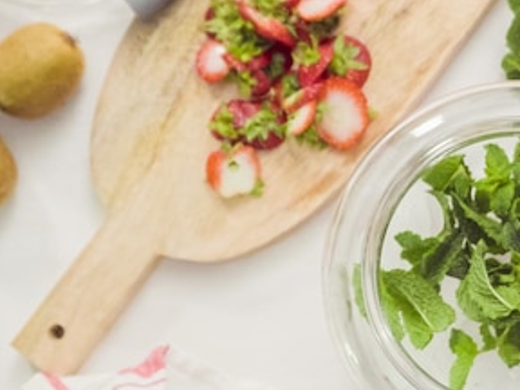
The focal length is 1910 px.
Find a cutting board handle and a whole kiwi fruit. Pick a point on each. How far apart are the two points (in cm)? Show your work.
Cutting board handle: at (89, 298), depth ≈ 115.7 cm
Whole kiwi fruit: at (33, 71), depth ≈ 112.7 cm
Difference in the image plane ≈ 13.7 cm
Depth difference = 115.7 - 112.7 = 3.0 cm
Distance = sqrt(difference in the image plane^2 + depth difference^2) = sqrt(13.7^2 + 3.0^2) = 14.0 cm
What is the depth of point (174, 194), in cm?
116.2
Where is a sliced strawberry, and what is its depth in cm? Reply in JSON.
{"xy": [342, 112], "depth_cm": 114.3}
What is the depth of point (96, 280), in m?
1.158
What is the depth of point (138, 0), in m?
1.145
